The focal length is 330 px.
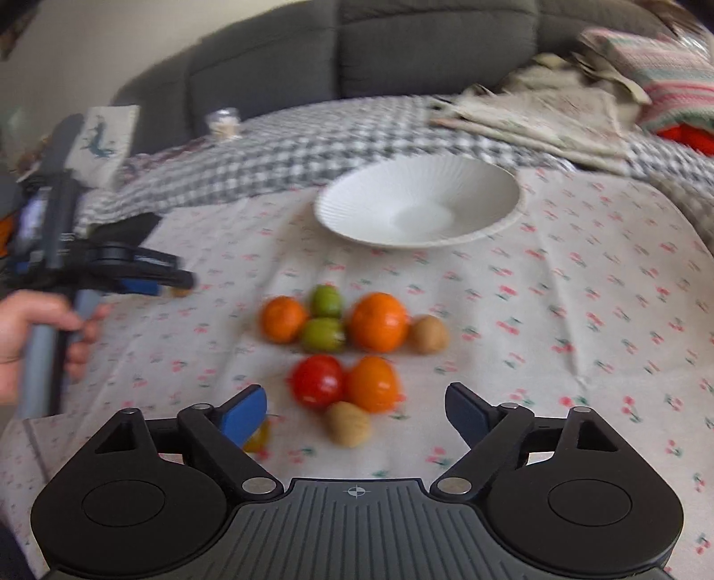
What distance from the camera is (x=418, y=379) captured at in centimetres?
21.1

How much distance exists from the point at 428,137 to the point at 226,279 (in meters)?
0.342

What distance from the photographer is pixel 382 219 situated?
0.359 meters

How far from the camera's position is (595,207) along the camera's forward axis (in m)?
0.305

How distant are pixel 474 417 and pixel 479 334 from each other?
0.135 metres

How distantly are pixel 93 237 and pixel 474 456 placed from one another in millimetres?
979

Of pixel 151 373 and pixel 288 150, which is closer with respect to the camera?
pixel 151 373

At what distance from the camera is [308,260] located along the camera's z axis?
33.4 cm

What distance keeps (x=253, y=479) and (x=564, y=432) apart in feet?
0.246

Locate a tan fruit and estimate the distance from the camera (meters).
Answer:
(348, 424), 0.179 meters

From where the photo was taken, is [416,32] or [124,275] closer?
[124,275]

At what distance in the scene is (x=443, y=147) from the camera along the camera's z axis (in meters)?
0.421

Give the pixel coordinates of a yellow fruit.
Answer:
[259,440]

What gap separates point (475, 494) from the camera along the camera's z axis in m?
0.053

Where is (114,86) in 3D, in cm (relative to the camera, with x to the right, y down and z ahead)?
(-125.3, -113.9, 106.8)

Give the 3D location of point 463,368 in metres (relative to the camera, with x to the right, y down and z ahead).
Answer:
(0.069, 0.040, 0.209)

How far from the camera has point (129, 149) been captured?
1.012 m

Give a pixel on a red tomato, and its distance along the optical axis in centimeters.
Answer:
[318, 382], 19.7 centimeters

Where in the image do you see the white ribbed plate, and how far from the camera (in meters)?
[420, 205], 0.375 meters

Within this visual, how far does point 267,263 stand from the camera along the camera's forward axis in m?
0.356

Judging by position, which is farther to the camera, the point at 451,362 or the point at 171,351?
the point at 171,351
